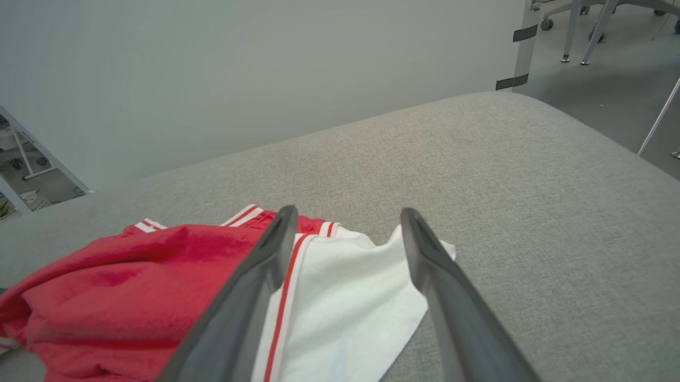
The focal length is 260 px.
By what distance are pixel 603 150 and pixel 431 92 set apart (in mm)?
366

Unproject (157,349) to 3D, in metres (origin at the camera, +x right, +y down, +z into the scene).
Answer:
(-0.119, 0.104, 0.163)

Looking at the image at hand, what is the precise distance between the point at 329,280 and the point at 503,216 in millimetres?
151

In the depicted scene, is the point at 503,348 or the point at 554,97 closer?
the point at 503,348

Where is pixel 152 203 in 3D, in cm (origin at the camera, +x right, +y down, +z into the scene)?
(-25.4, 1.8, 34.6)

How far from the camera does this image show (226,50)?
506mm

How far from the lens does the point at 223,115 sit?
599mm

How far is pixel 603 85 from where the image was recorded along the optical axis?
1057mm

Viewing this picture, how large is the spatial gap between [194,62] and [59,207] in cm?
36.1

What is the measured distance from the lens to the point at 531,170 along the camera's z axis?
24.5 cm

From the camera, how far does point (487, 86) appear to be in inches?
21.96

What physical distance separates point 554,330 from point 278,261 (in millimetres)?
170

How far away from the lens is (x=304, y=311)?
165 mm

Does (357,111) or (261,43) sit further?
(357,111)

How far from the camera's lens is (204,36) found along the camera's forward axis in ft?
1.603

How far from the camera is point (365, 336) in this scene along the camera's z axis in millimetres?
159

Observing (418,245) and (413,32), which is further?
(413,32)
